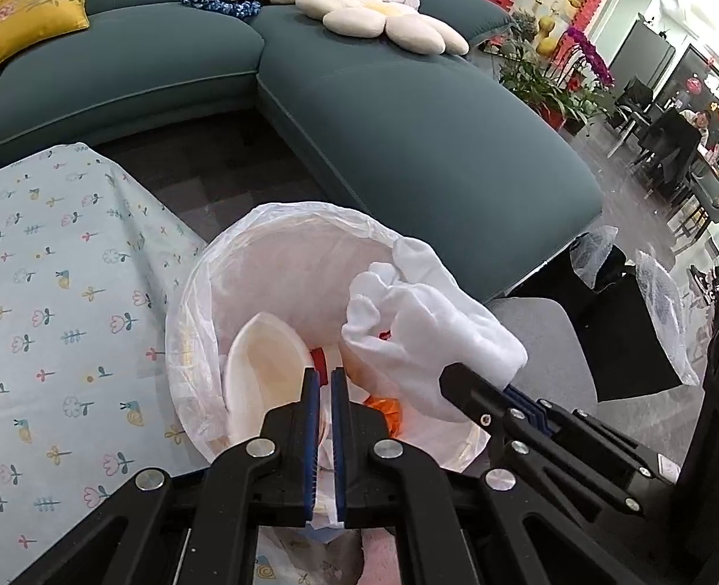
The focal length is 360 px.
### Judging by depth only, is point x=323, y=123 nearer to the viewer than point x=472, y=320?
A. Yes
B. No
B. No

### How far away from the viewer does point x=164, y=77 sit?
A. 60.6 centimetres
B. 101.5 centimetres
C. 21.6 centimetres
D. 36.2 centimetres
A. 60.6 centimetres

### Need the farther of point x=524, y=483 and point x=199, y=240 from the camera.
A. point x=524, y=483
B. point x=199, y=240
B. point x=199, y=240

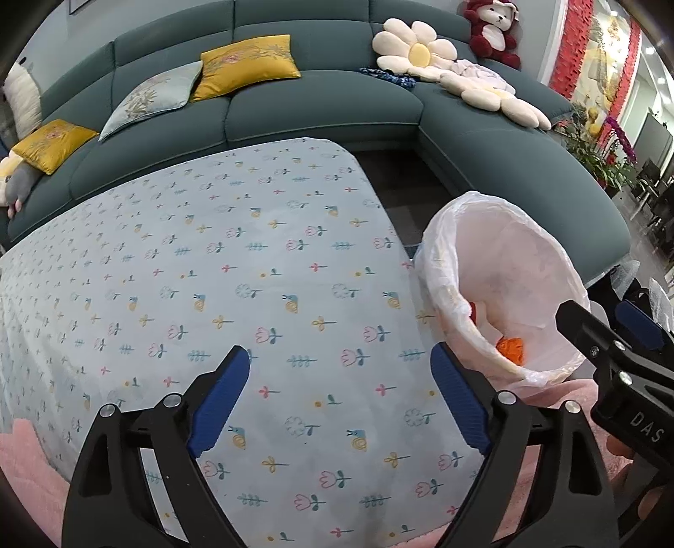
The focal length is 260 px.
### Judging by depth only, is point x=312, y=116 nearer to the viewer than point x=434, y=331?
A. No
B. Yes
A. No

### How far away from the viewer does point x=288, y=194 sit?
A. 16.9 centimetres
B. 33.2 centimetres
B. 33.2 centimetres

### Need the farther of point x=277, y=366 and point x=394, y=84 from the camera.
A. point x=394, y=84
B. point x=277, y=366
A. point x=394, y=84

